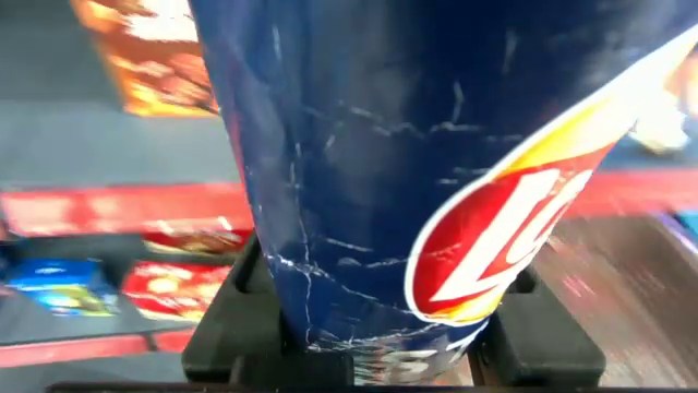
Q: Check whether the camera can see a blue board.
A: no
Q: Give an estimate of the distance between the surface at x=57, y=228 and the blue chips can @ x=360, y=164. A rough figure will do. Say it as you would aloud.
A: thirty-eight centimetres
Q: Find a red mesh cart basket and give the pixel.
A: not visible
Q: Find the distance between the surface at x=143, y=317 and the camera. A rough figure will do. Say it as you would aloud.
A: sixty-two centimetres
